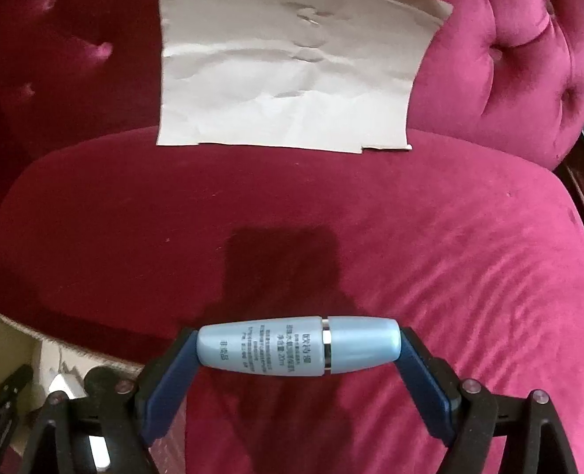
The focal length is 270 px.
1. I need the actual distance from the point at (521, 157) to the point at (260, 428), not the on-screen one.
0.534 m.
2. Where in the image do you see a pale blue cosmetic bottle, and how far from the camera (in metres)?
(300, 346), 0.100 m
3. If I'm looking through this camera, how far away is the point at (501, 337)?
0.197 m.
